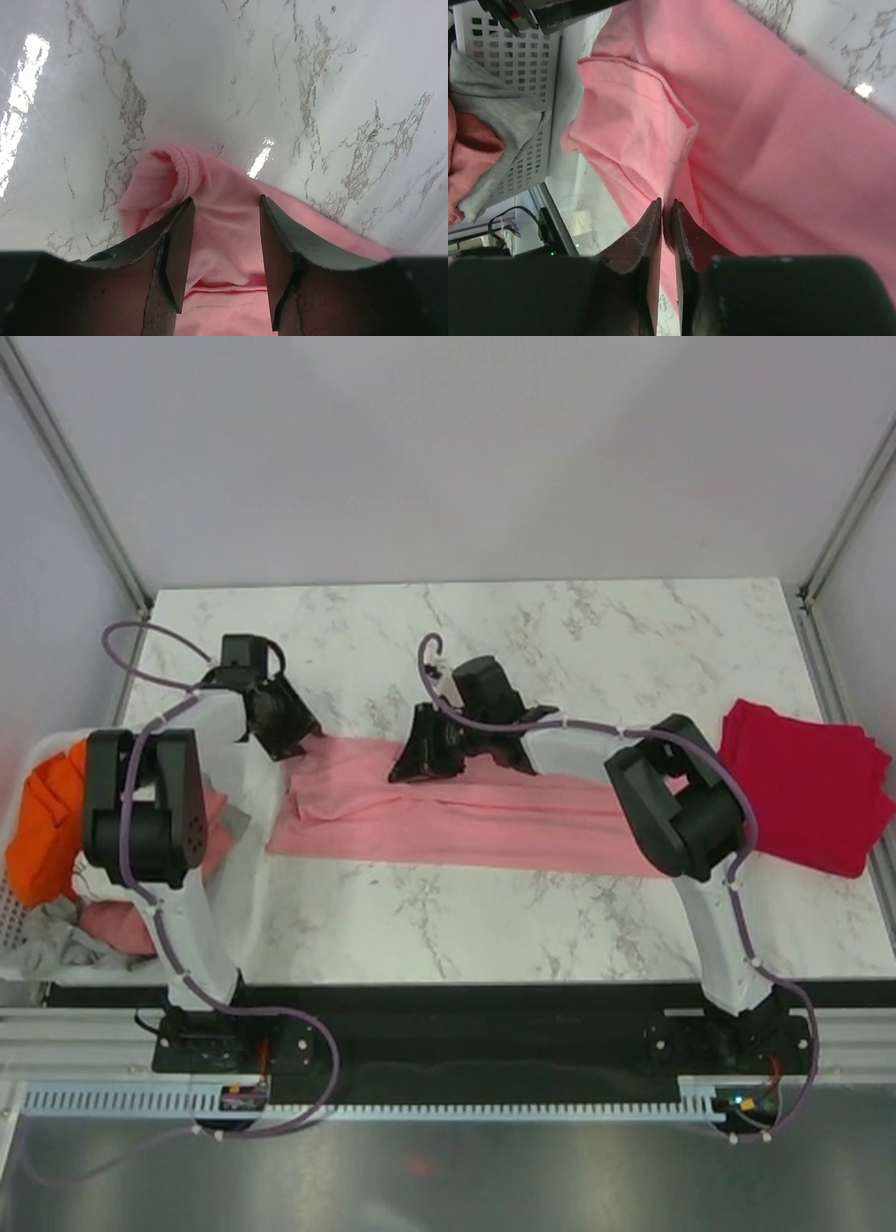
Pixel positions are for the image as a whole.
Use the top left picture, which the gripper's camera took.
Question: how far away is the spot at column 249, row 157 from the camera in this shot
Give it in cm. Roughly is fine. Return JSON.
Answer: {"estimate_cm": 16}

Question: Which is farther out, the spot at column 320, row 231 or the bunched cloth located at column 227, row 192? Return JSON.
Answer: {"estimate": "spot at column 320, row 231"}

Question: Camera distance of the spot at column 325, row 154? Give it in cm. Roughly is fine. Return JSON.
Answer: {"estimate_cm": 18}

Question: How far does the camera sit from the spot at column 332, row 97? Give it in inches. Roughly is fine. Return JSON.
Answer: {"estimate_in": 6}

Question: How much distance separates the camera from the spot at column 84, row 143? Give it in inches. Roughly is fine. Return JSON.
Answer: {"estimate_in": 5}

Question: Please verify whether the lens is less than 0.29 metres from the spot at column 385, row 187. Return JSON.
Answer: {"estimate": true}

